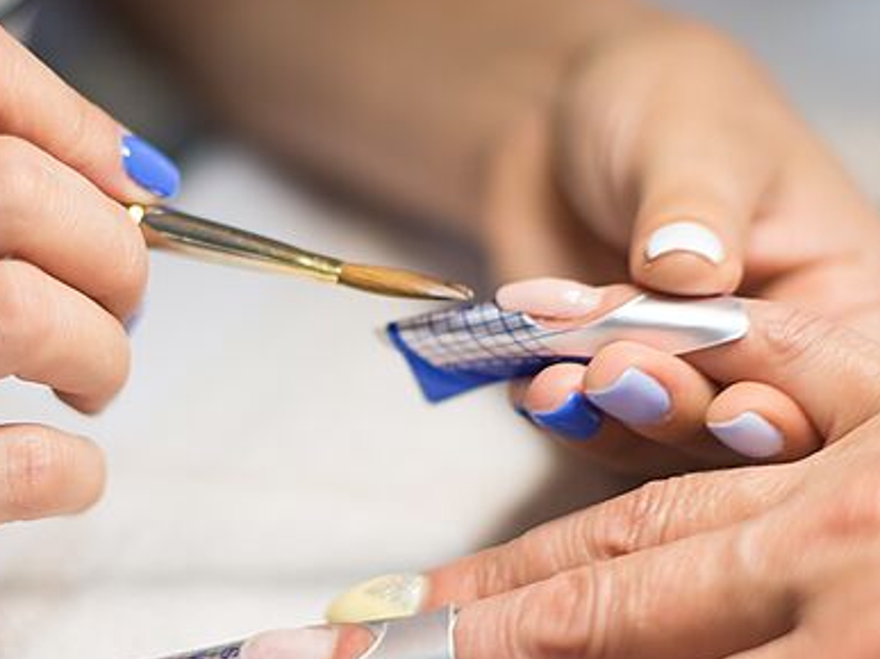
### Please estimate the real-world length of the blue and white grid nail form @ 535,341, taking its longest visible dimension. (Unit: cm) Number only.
5.7

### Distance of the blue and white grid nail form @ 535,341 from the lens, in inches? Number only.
18.7

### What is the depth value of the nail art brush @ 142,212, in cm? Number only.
45.6

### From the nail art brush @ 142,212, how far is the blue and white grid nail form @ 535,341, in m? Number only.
0.070

